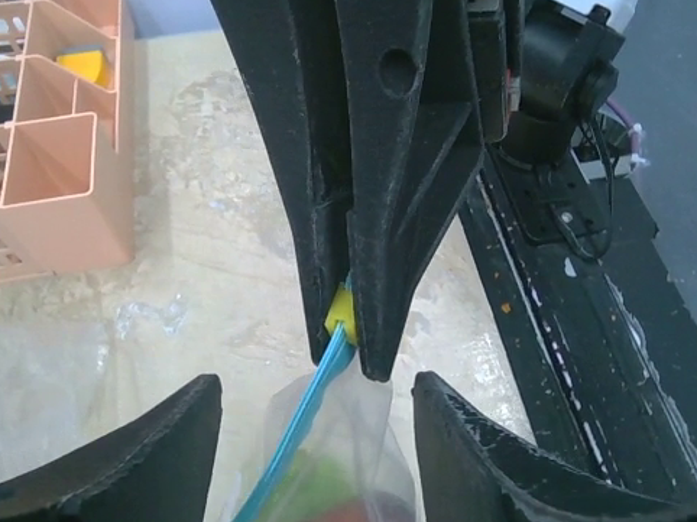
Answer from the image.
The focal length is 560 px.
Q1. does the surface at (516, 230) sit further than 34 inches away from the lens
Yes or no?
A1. No

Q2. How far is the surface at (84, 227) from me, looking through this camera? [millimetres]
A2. About 418 millimetres

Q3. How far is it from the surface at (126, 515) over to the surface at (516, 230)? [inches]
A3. About 17.2 inches

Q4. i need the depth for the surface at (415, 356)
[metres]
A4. About 0.419 metres

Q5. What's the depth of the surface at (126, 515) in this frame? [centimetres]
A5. About 8.1 centimetres

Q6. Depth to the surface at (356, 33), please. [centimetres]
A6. About 11.5 centimetres

